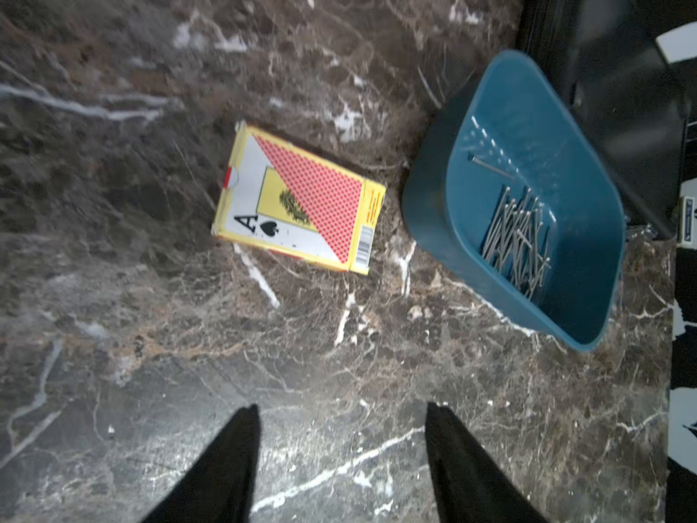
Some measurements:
How far away does the orange-and-white card box sit from the point where this was shot? (Unit: metres) Answer: 0.191 meters
Is the breadth of the orange-and-white card box smaller than 0.03 meters? (Y/N) Answer: N
Let me know the length of the orange-and-white card box. (Unit: metres) Answer: 0.104 meters
